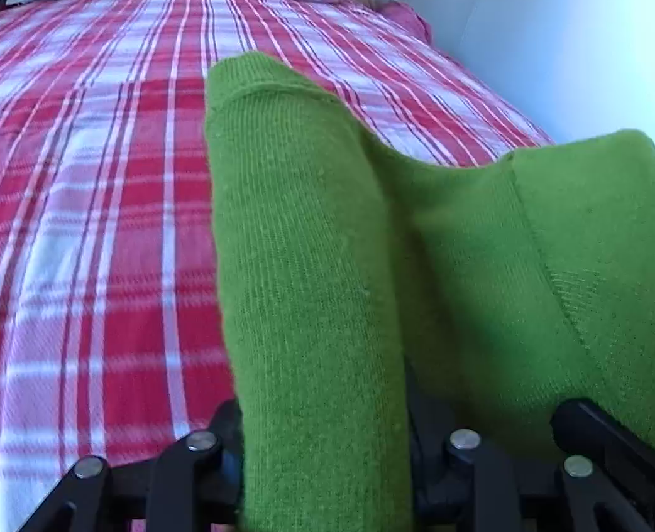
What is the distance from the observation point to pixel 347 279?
92mm

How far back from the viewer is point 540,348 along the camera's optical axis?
114mm

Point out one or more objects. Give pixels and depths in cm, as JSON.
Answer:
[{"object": "green knitted sweater", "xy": [319, 318], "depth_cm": 8.8}, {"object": "red-and-white checked bedspread", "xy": [29, 231], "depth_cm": 19.9}]

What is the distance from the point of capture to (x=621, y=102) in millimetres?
1082

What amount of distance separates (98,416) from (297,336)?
4.74 inches

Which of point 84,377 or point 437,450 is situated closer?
point 437,450

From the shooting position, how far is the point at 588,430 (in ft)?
0.304

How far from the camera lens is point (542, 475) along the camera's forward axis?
0.221ft

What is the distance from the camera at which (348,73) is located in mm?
512

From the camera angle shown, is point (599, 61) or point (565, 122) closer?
point (599, 61)

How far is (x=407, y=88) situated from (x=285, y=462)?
0.556 metres

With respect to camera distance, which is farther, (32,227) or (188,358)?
(32,227)

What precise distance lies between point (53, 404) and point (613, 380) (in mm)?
226

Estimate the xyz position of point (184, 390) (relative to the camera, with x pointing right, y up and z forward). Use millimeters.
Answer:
(-66, -57, 161)

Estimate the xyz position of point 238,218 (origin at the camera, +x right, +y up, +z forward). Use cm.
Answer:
(-2.4, 1.3, 10.2)

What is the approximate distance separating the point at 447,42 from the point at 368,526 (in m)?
2.302

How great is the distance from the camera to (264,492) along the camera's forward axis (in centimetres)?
7.0

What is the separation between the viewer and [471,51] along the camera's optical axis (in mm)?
1808
